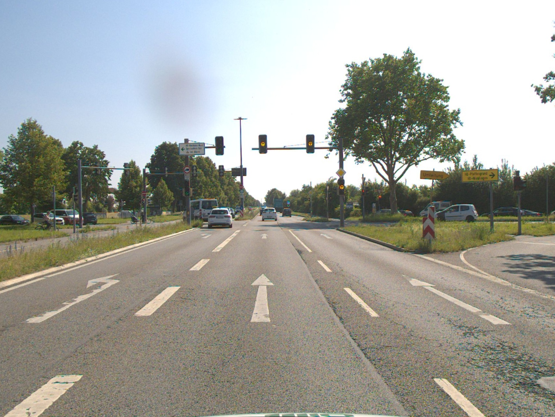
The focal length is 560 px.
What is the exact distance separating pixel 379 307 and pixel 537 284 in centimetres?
488

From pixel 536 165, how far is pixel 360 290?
187 ft

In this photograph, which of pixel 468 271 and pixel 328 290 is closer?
pixel 328 290

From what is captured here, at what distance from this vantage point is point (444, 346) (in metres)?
6.43

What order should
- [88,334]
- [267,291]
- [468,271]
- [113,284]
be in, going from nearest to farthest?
[88,334]
[267,291]
[113,284]
[468,271]

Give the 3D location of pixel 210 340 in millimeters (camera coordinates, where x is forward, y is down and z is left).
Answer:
(6644, 1486, 792)

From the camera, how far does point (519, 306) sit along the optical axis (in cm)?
917

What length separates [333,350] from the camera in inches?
243

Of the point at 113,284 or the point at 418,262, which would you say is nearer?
the point at 113,284

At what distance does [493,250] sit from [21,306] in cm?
1715

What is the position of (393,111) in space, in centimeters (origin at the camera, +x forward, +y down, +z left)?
(5310, -881, -1102)

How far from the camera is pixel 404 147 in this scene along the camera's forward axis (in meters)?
55.9

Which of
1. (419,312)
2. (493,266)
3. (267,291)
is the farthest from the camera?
(493,266)

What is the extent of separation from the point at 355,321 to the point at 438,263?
9.16 metres

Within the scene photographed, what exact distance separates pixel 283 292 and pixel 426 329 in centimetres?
374

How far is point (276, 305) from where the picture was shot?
29.8ft

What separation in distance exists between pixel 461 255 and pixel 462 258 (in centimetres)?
87

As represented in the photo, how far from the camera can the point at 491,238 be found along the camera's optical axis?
2552cm

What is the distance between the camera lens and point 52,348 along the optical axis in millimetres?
6313

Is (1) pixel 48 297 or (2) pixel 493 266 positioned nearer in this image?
(1) pixel 48 297

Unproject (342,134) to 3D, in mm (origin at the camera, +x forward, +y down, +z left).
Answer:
(55463, -6951, -6423)

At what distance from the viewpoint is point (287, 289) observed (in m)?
10.8

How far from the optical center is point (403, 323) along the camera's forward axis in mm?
7655
